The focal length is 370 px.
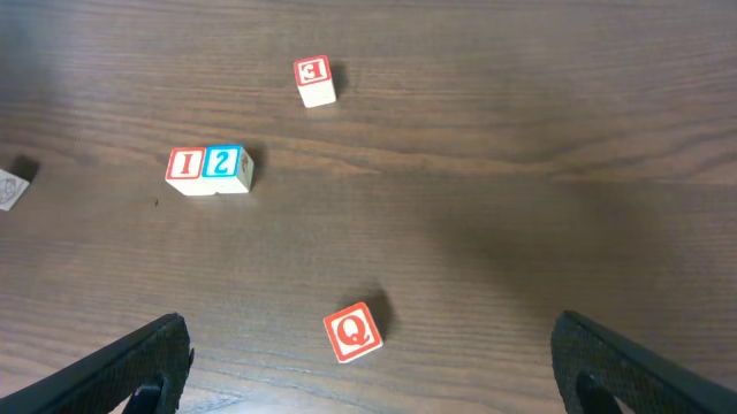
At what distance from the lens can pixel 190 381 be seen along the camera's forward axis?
26.7 centimetres

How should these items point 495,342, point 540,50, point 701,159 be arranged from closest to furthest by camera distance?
1. point 495,342
2. point 701,159
3. point 540,50

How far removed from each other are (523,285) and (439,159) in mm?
120

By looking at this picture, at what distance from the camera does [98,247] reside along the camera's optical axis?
31.4 centimetres

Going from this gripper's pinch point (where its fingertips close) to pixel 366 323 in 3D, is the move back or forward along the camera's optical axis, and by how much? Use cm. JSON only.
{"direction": "forward", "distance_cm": 14.8}

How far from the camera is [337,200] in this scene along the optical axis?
31.0 cm

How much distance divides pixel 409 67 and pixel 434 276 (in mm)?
201

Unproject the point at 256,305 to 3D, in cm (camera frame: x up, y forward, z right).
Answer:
(-7.6, 28.4, -8.3)

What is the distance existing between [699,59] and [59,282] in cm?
58.4

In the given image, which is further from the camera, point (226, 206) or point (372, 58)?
point (372, 58)

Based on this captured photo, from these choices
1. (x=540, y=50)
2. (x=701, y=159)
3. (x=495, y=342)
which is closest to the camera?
(x=495, y=342)

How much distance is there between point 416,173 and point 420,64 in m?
0.116

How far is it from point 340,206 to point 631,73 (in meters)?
0.287

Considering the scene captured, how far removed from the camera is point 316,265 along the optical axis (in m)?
0.291

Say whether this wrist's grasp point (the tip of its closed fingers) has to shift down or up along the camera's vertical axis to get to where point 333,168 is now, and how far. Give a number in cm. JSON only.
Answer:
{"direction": "up", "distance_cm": 6.7}

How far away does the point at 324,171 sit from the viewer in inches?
12.65

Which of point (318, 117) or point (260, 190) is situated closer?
point (260, 190)

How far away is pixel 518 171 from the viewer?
30.5cm

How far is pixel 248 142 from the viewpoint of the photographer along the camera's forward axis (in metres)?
0.340

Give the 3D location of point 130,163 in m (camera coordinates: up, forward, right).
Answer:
(0.038, 0.343, -0.217)

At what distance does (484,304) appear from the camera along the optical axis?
0.882 feet

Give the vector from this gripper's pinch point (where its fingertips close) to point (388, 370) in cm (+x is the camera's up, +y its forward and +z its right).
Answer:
(-8.0, 16.3, 1.7)

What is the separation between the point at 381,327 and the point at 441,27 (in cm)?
29.3

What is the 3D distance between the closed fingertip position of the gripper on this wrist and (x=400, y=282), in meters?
0.189

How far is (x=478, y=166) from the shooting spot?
31.0 centimetres

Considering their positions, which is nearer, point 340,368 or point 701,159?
point 340,368

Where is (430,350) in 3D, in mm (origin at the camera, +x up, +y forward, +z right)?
(-101, 261, 46)
